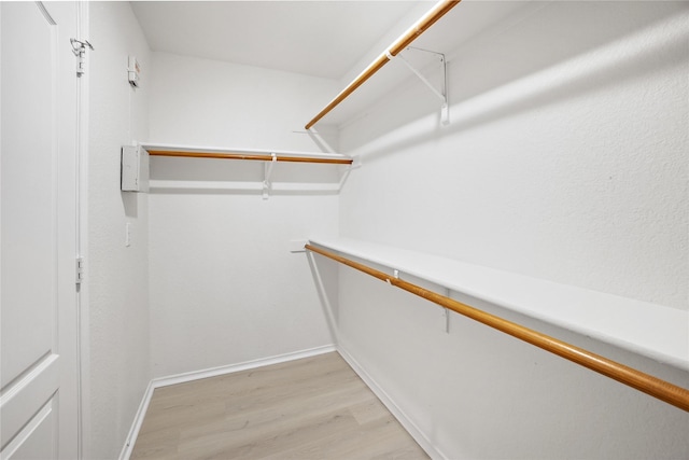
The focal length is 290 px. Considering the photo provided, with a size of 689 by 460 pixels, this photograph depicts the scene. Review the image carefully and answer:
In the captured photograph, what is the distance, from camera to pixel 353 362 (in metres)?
2.30

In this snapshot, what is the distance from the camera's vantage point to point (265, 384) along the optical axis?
2.10 m

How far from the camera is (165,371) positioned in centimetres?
212

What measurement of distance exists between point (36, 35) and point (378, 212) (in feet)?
5.41

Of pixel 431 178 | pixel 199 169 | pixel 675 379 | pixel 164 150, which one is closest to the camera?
pixel 675 379

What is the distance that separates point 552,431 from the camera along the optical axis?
0.94 m

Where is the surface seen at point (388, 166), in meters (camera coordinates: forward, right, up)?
(1.85, 0.28, 0.41)

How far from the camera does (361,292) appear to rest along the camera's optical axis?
86.9 inches

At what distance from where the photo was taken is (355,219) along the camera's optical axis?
2281 millimetres

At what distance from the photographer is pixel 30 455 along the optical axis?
31.0 inches

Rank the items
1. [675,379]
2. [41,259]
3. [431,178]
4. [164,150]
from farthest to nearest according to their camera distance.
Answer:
[164,150], [431,178], [41,259], [675,379]

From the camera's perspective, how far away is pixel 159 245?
6.79 feet

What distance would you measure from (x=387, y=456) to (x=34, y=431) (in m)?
1.40

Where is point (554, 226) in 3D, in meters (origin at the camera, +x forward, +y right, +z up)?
(0.95, 0.69, 0.01)

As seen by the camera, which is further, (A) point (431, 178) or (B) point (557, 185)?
(A) point (431, 178)

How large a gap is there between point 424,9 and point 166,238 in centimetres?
215

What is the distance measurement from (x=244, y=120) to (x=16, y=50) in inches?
62.7

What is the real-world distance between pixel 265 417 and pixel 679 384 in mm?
1844

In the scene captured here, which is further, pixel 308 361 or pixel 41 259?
pixel 308 361

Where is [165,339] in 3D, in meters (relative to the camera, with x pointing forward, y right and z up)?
(2.11, -1.31, -0.80)

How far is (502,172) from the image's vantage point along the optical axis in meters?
1.12

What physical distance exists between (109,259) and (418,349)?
1.56 metres

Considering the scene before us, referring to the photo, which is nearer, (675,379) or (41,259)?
(675,379)
